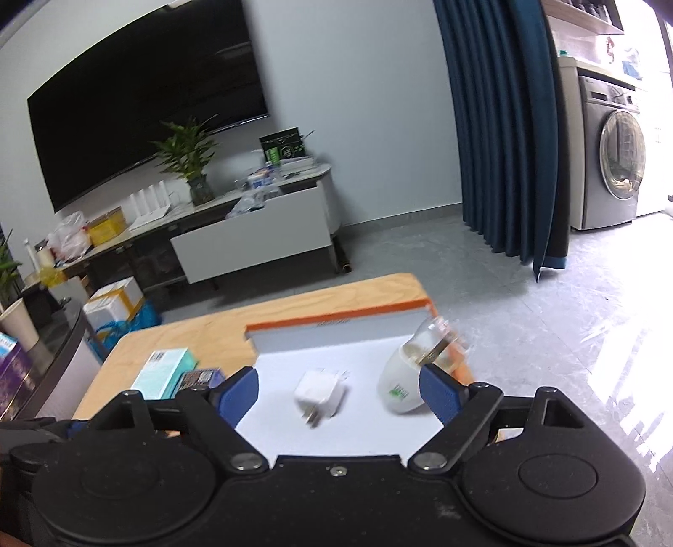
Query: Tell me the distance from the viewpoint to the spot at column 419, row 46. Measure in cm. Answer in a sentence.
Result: The spot at column 419, row 46 has a depth from the camera of 114.0 cm.
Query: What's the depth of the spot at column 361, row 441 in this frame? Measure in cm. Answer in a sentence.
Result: In this image, the depth of the spot at column 361, row 441 is roughly 26.7 cm.
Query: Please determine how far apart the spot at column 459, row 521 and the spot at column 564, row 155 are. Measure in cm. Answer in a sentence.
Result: Measured in 3D, the distance from the spot at column 459, row 521 to the spot at column 564, row 155 is 114.3 cm.
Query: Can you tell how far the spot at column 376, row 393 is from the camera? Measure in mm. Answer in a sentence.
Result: The spot at column 376, row 393 appears at a camera distance of 312 mm.
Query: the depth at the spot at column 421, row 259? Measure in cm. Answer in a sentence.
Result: The estimated depth of the spot at column 421, row 259 from the camera is 135.5 cm.
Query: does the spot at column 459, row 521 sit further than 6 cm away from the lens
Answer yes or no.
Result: No
